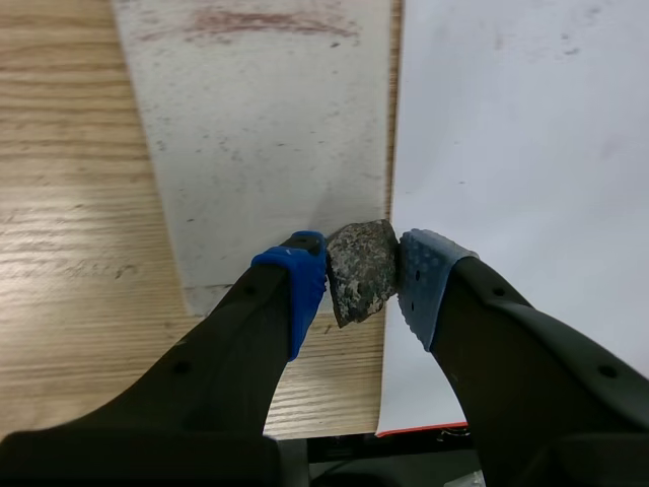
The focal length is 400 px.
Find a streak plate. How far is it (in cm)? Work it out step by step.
Position in the image: (264, 153)
Opposite edges: (152, 157), (385, 157)
Size in pixels = 385 − 152 = 233 px
Physical size ≈ 5.9 cm
Depth = focal length × physical size ÷ size in pixels = 400 × 5.9 ÷ 233 = 10.1 cm
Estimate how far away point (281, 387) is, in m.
0.160
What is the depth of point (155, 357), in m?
0.144
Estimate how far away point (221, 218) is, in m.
0.109
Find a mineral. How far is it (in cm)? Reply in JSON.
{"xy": [359, 266], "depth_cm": 12.8}
